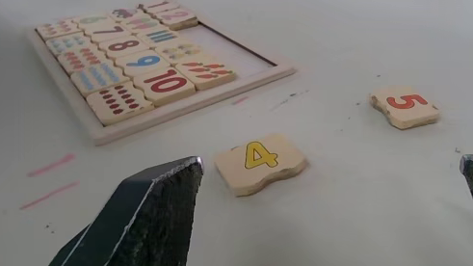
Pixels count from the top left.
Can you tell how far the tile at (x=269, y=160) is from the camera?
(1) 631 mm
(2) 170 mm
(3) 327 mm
(2) 170 mm
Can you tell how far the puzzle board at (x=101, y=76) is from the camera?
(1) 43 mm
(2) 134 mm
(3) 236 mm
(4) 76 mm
(3) 236 mm
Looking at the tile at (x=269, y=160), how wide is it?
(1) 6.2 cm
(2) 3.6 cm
(2) 3.6 cm
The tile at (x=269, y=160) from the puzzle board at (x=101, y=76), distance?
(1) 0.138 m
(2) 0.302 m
(1) 0.138 m
